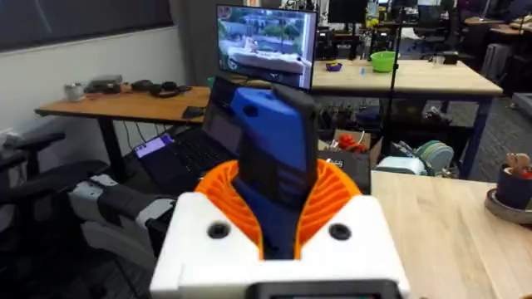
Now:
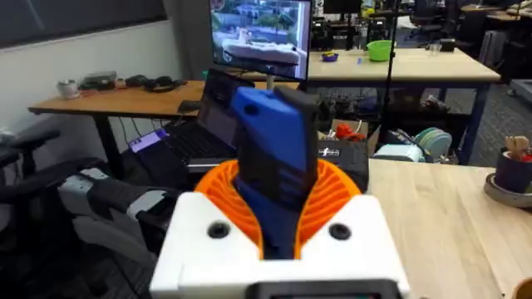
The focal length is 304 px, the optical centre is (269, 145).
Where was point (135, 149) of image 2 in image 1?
[139, 155]
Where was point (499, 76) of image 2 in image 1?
[501, 90]
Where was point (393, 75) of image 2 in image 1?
[396, 86]
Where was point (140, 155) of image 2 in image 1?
[144, 161]
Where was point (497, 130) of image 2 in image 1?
[499, 143]
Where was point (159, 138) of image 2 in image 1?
[163, 144]
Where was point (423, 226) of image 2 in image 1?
[424, 239]
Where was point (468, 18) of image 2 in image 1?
[471, 31]
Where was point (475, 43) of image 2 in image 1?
[478, 56]
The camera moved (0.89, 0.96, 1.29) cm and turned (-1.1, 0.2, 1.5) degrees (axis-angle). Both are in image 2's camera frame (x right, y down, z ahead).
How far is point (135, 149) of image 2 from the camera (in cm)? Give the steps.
Match in image 1: (139, 155)
Lens distortion: small
Corrected for the turn = (139, 155) rotated by (1.1, -0.2, -1.5) degrees = (138, 153)
Shift in y = 153 - 149 = 4 px, too small to triangulate
Depth ≈ 106.6 cm
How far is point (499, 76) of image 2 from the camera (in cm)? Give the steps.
Match in image 1: (501, 90)
Lens distortion: small
Corrected for the turn = (501, 90) rotated by (1.1, -0.2, -1.5) degrees = (499, 78)
Shift in y = 78 - 76 = 2 px, too small to triangulate
Depth ≈ 191.6 cm
